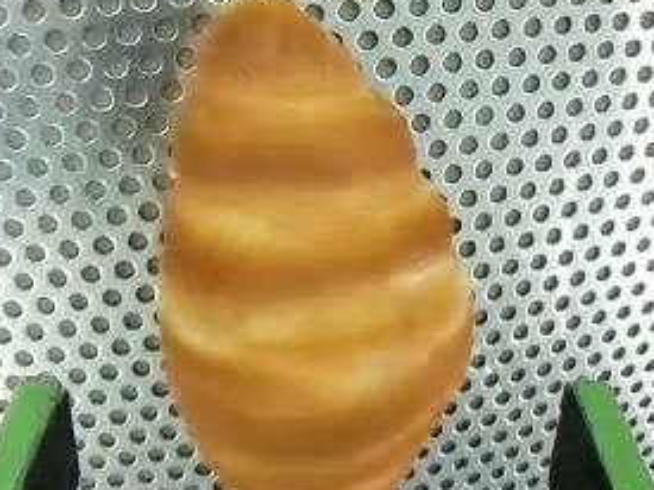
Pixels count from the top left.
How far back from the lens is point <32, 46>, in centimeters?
17.4
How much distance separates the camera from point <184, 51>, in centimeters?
18.4
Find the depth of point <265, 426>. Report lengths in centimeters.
17.4
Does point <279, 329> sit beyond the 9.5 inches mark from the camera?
No.
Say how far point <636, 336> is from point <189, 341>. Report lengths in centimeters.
13.8
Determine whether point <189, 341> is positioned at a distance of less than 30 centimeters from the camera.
Yes.
